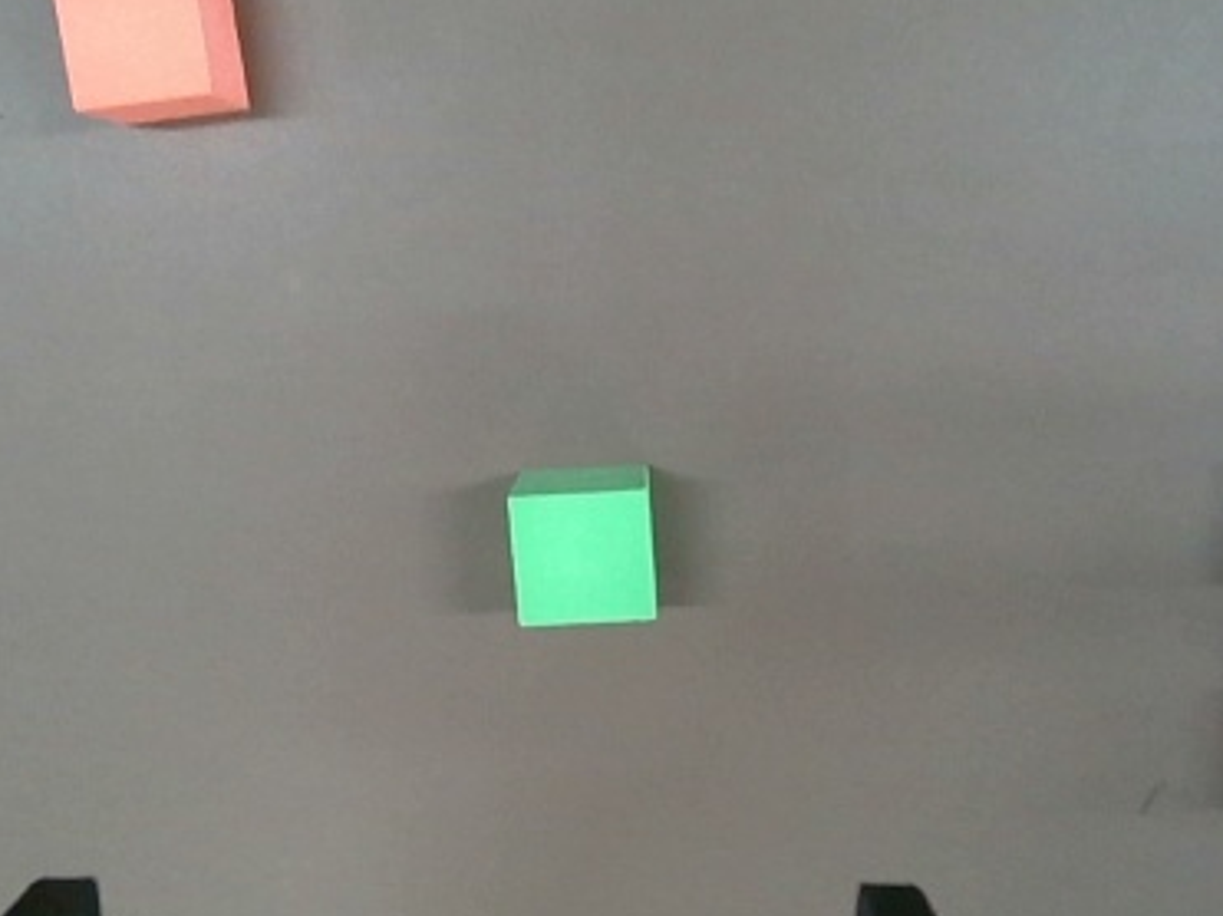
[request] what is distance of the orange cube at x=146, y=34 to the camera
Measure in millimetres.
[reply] 529
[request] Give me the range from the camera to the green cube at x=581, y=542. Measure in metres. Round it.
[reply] 0.56
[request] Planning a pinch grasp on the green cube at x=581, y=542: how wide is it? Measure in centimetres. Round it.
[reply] 6
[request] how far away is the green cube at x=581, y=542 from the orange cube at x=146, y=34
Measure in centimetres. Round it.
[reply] 28
